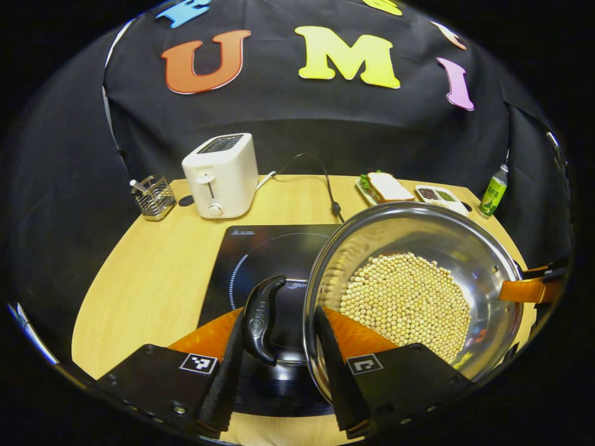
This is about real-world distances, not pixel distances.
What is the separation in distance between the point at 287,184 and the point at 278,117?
0.884 ft

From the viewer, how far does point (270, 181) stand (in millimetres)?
607

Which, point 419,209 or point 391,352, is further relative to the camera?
point 419,209

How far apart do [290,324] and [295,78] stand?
731 millimetres

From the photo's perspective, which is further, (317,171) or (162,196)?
(317,171)

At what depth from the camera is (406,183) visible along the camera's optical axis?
0.603 m

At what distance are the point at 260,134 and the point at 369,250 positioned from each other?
0.585 meters

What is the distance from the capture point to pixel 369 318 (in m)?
0.165

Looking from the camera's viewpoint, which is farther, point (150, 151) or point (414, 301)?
point (150, 151)

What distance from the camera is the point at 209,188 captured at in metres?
0.380

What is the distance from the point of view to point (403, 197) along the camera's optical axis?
470 millimetres

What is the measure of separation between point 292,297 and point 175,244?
0.301m

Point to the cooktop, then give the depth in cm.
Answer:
[265,260], 29.6 cm

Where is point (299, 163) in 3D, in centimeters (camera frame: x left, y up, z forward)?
(-0.9, 24.3, 67.9)

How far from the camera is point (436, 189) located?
0.540 meters

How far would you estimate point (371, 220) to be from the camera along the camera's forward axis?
19.0 centimetres

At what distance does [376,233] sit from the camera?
20.4 centimetres

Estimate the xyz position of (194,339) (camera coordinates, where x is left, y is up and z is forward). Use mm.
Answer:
(58, -75, 83)
